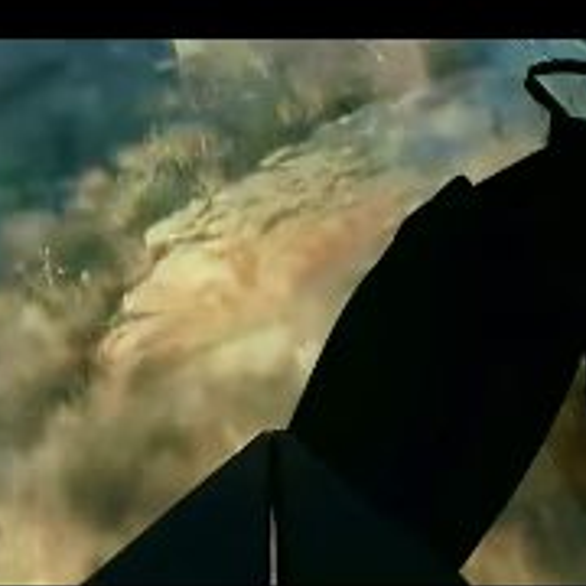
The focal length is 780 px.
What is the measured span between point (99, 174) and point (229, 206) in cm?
8.2

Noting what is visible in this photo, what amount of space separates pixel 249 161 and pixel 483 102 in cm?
15.1

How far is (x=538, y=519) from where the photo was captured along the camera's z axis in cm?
43.4

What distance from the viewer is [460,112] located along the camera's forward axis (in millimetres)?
497

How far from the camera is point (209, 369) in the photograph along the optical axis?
45.0 cm

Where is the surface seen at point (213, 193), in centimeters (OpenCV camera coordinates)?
(-4.8, -6.0, 47.6)

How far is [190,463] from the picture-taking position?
43.5cm

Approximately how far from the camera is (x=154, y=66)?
19.47 inches

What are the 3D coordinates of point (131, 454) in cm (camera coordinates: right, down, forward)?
(-9.1, 9.1, 43.5)

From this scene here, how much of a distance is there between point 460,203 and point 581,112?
0.10m

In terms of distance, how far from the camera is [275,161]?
483mm

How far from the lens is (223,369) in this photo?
451mm

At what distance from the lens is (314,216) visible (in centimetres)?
47.6

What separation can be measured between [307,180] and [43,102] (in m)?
0.17

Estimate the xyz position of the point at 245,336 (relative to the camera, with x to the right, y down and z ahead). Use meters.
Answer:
(-0.028, 0.026, 0.456)

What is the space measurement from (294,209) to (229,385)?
114mm

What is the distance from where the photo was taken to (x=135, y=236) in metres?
0.47

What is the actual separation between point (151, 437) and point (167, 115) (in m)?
0.20
